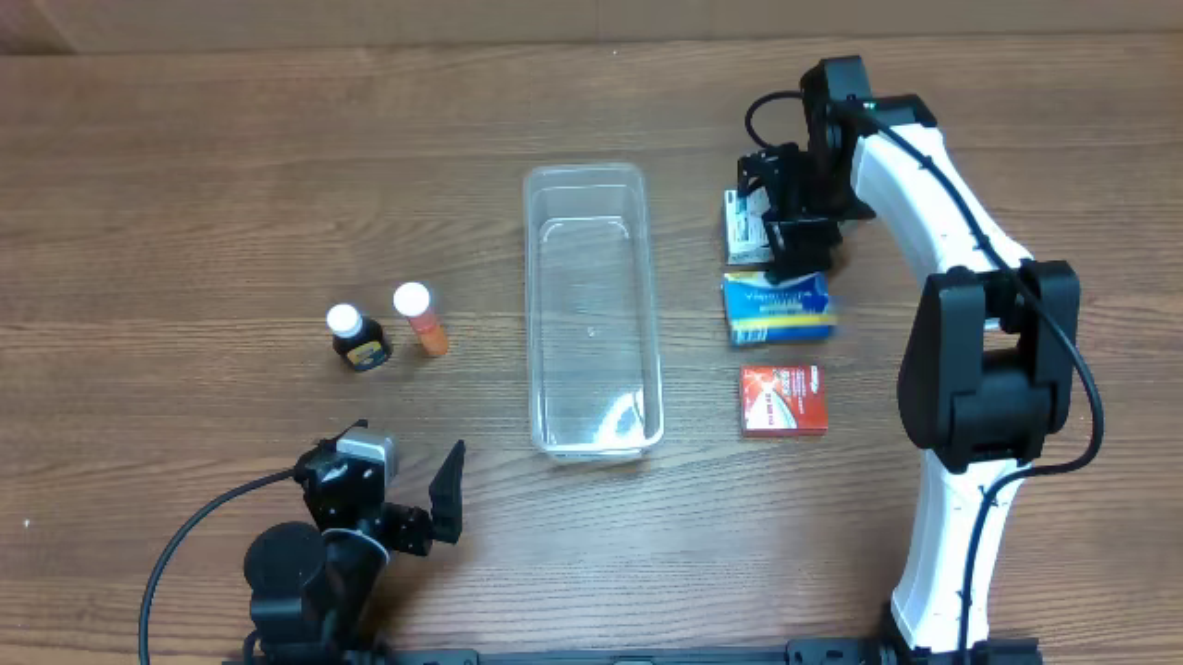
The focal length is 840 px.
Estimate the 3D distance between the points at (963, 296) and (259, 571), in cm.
50.1
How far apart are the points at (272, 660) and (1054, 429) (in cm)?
57.2
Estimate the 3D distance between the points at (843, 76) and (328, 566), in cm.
59.6
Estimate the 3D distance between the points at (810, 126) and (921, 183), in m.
0.20
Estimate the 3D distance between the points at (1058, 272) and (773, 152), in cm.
40.4
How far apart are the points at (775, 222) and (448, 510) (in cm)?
42.9
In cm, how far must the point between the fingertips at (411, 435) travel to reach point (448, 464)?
6.7
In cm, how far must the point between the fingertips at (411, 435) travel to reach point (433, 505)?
9.0
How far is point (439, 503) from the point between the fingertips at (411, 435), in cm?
9.4
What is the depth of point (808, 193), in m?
0.81
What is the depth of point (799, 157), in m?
0.88
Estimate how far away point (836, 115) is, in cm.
71.1
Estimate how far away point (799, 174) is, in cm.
81.8
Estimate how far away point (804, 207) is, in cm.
82.0
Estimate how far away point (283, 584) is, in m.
0.57
